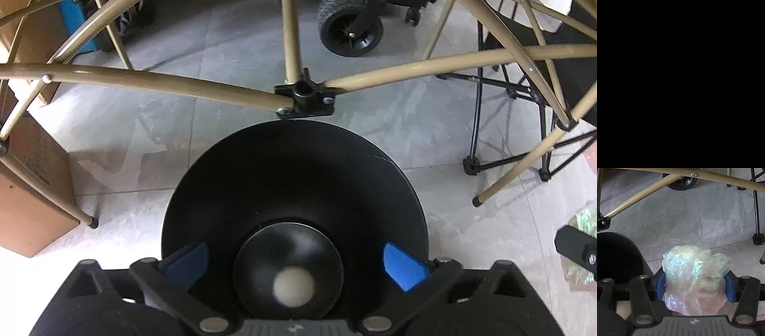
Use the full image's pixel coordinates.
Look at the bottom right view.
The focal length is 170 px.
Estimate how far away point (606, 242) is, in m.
0.342
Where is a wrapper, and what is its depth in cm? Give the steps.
Pixel: (695, 281)
Endpoints: (665, 277), (725, 284)
Apparent size = √((725 - 665)² + (284 - 277)²) = 60 px
Actual size ≈ 4.2 cm
Distance from the camera = focal length · actual size / apparent size = 170 · 4.2 / 60 = 11.9 cm
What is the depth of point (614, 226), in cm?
70.8
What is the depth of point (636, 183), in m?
0.890
